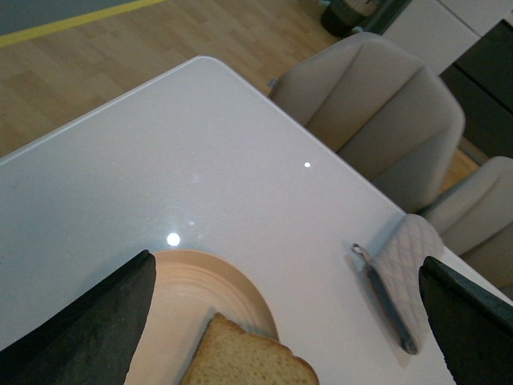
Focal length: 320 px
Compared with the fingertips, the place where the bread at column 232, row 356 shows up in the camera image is lower.
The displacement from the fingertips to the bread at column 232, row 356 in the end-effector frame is 3 cm to the left, 24 cm down and 13 cm forward.
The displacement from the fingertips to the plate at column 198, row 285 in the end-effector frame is 8 cm to the left, 21 cm down and 20 cm forward.
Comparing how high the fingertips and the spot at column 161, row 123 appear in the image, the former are lower.
